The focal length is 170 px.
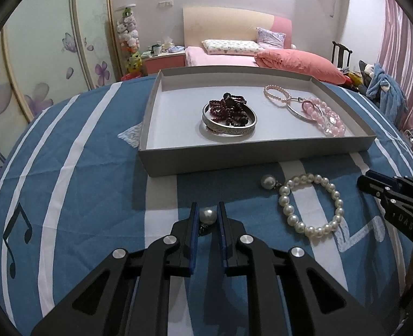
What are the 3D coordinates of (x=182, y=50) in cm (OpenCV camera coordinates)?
(-27.1, -130.9, 151.8)

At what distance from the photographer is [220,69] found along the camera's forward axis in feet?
0.847

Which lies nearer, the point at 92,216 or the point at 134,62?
the point at 92,216

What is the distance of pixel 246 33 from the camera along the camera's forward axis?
153.4cm

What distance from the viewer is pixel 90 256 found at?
97mm

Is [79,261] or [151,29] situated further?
[151,29]

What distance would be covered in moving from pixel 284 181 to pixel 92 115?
29.2 cm

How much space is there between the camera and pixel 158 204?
0.425 ft

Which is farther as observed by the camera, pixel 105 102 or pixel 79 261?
pixel 105 102

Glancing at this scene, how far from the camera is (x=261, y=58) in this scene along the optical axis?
3.863 ft

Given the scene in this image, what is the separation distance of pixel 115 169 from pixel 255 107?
19.9cm

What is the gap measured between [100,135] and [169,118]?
0.098 m

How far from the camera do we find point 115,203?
129mm

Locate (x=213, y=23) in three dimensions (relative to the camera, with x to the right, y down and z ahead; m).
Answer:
(0.077, -1.706, 1.406)

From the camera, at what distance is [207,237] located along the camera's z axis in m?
0.114

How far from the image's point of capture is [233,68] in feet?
0.851

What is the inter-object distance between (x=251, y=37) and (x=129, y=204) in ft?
7.541
